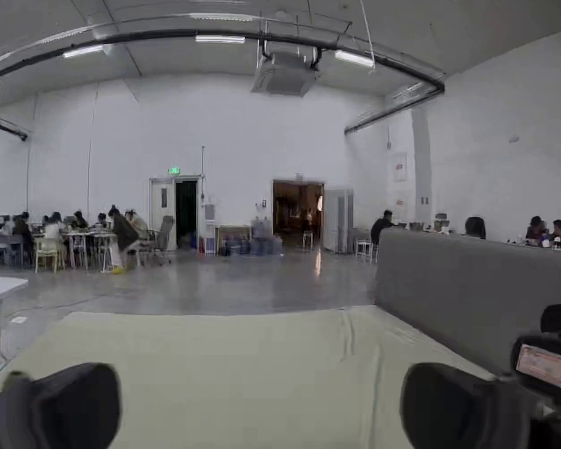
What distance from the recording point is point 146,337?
1040mm

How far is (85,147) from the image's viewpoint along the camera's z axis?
5887 mm

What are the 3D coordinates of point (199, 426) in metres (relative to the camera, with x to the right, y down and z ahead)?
(-0.222, 0.578, 0.550)

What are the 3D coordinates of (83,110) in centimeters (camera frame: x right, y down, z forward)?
(-592.5, -367.0, 576.4)

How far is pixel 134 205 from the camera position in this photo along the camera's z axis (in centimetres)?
642.3

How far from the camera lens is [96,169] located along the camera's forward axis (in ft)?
19.82

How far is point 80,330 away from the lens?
3.236 ft

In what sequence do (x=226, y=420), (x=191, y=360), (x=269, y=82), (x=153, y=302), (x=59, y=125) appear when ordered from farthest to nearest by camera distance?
(x=59, y=125) > (x=269, y=82) > (x=153, y=302) > (x=191, y=360) > (x=226, y=420)

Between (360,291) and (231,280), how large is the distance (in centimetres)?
209.4

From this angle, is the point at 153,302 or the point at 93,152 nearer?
the point at 153,302

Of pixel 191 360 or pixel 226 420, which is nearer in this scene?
pixel 226 420

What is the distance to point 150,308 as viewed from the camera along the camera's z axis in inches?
104.72

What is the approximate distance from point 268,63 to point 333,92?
5035 mm

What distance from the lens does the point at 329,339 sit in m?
1.15

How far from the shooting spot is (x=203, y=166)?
6.91 m

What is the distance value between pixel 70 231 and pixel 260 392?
5545mm

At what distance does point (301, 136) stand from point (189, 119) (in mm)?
3381

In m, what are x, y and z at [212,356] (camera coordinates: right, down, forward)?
(-0.282, 0.555, 0.953)

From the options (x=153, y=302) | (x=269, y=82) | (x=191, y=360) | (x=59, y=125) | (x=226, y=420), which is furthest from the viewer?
(x=59, y=125)

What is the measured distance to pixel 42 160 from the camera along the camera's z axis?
545.4cm

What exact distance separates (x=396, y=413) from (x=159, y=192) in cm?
727.7

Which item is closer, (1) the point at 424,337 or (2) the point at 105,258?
(1) the point at 424,337

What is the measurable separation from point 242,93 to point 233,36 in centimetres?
419.2
